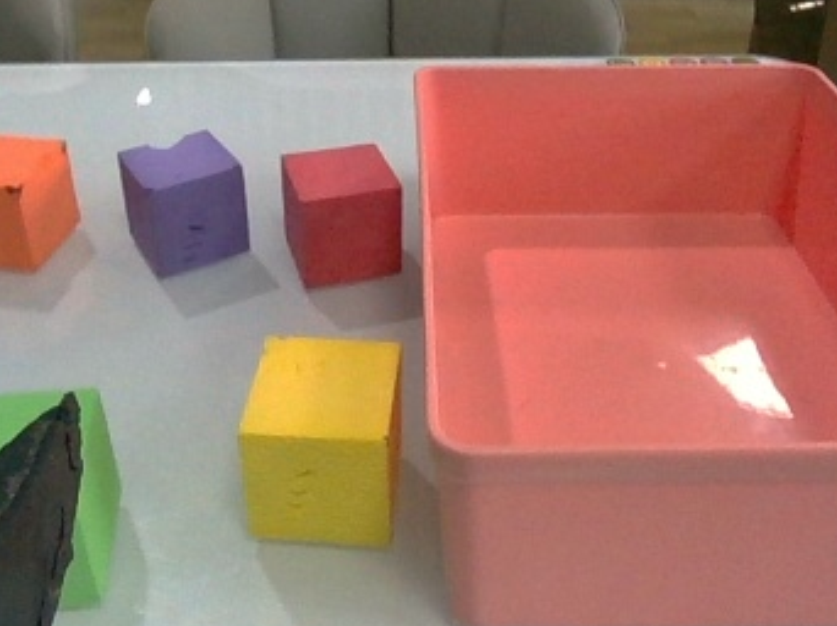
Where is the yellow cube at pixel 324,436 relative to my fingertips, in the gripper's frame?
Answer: left by 2.5 centimetres / down by 20.1 centimetres / forward by 20.8 centimetres
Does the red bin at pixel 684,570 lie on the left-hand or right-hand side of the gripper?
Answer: right
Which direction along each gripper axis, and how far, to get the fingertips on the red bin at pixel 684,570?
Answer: right by 10.5 centimetres / down by 21.8 centimetres / forward by 15.8 centimetres
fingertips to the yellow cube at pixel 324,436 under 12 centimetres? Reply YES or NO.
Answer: NO
